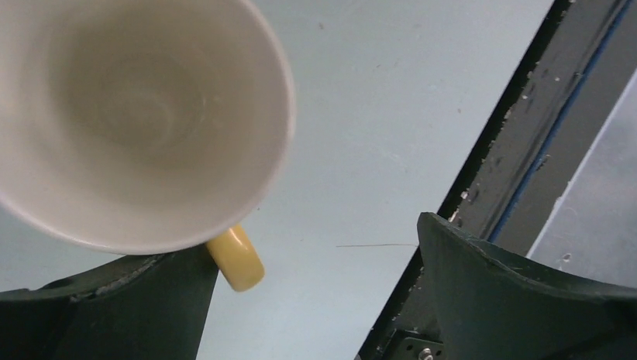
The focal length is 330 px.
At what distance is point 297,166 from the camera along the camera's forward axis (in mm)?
220

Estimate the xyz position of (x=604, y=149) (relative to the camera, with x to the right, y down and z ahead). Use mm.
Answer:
(291, -31, 329)

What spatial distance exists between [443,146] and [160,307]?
0.227m

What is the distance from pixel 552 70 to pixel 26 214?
0.348m

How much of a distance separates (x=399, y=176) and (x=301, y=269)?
0.330 ft

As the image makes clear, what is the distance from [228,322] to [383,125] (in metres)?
0.176

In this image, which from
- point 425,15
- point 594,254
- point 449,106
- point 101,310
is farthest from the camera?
point 594,254

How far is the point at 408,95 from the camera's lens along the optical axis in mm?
234

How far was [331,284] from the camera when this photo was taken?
258 mm

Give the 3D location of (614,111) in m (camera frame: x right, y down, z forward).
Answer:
(0.291, -0.068, 0.318)

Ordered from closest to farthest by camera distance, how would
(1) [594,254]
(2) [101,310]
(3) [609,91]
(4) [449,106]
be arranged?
(2) [101,310], (4) [449,106], (3) [609,91], (1) [594,254]

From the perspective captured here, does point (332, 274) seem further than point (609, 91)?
No

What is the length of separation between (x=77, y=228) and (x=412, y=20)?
218 millimetres

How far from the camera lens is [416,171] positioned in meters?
0.256

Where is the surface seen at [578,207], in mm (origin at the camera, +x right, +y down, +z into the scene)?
(273, 29, 342)

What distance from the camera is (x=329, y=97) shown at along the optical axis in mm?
214

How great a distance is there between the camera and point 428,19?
0.733 feet

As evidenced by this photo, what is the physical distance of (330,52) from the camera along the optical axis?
0.206 m

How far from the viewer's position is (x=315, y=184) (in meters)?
0.228

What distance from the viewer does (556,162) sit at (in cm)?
30.7

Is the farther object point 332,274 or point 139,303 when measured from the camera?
point 332,274

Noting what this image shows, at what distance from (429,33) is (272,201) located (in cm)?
15.7

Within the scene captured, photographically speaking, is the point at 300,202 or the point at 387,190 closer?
the point at 300,202
